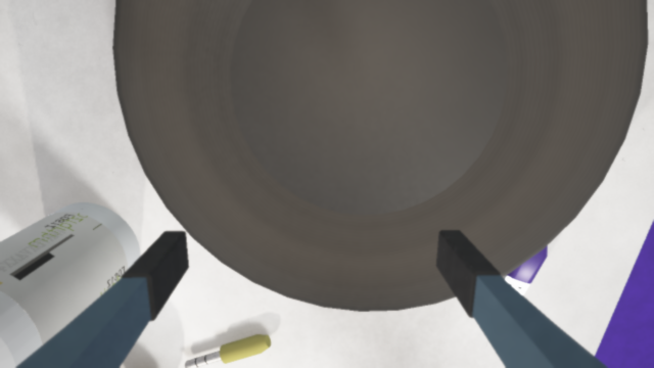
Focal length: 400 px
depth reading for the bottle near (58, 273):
19 centimeters
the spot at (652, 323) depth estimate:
128 centimeters
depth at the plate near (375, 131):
21 centimeters
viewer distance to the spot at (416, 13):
19 centimeters
